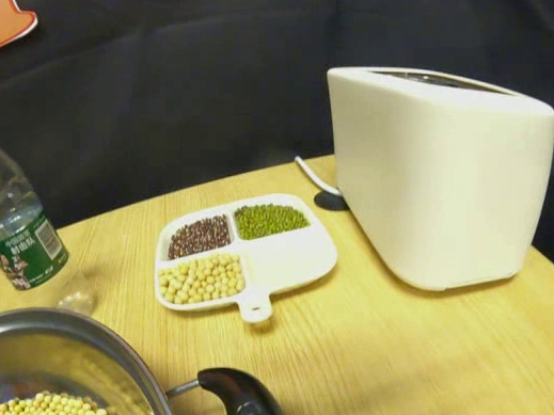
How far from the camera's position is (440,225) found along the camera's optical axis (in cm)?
19.0

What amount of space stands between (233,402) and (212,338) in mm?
115

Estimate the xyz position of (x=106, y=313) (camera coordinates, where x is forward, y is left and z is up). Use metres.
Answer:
(0.261, 0.149, -0.101)

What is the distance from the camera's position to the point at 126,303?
270 mm

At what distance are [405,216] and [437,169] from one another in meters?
0.046

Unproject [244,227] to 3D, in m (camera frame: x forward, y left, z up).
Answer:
(0.337, 0.032, -0.023)

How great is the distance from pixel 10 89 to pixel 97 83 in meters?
0.144

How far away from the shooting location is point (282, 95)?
0.547 m

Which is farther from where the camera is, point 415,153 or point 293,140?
point 293,140

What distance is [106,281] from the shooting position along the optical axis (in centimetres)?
30.8

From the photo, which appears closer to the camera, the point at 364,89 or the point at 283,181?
the point at 364,89

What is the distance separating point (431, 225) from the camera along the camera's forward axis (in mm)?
193

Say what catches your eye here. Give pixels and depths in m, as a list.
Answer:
- table (473, 395): 0.145 m
- toaster (441, 176): 0.174 m
- divided dish (243, 251): 0.295 m

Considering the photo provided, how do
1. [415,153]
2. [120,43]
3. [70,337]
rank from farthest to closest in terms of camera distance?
[120,43], [415,153], [70,337]

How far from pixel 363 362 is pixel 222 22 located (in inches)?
20.84

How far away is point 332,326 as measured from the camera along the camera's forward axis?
0.213m

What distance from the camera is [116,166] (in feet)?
1.695

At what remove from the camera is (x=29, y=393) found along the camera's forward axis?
0.505 feet
